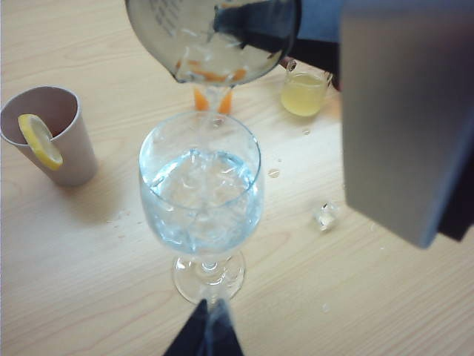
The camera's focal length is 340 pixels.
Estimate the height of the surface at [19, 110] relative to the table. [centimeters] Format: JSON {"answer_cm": 8.2}
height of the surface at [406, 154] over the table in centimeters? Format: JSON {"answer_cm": 30.4}
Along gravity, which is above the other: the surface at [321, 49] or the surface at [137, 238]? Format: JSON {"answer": "surface at [321, 49]"}
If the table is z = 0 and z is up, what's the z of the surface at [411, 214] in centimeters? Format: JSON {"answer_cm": 29.2}
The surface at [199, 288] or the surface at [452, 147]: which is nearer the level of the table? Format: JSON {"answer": "surface at [199, 288]"}
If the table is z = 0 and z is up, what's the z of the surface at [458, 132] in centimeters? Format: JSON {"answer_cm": 31.3}
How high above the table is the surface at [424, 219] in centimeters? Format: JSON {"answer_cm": 29.3}
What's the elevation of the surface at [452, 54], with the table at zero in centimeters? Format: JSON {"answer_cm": 32.1}
